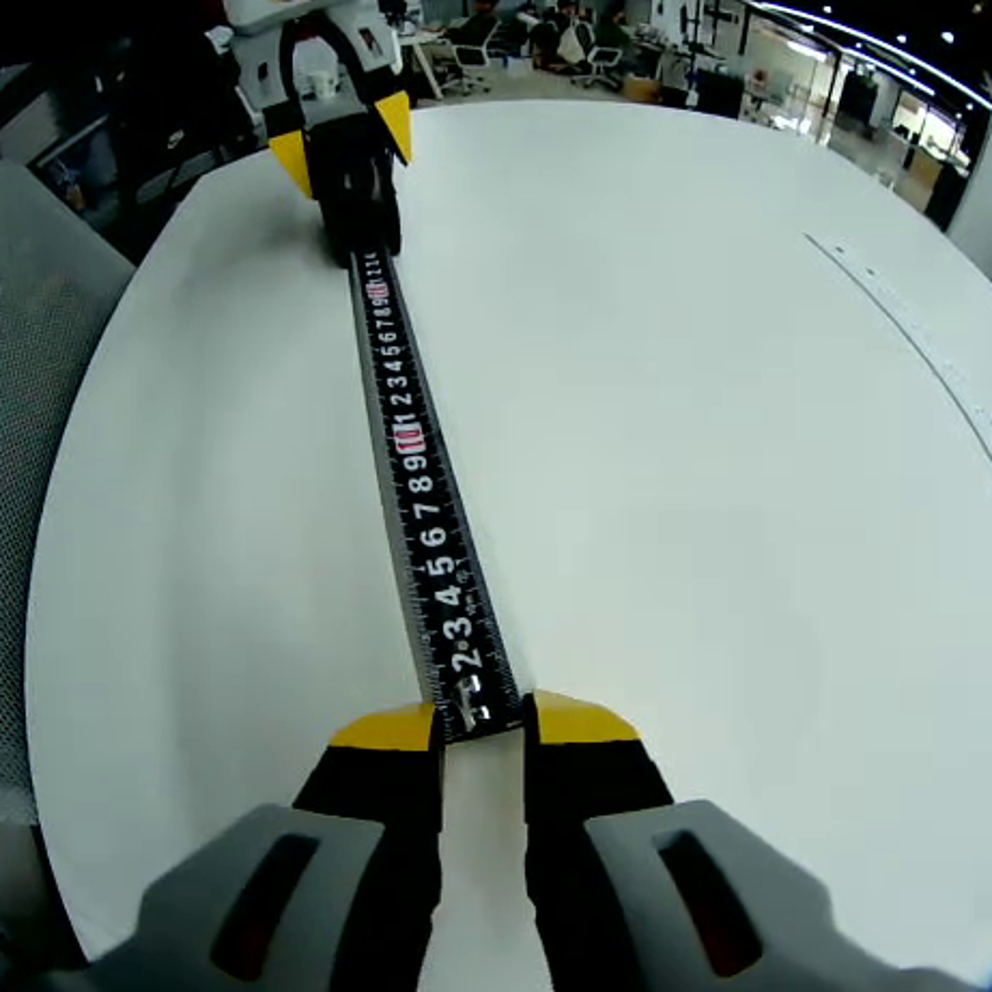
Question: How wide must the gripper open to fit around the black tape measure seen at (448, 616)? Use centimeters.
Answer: 2.4 cm

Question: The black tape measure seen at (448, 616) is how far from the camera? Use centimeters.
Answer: 12.6 cm

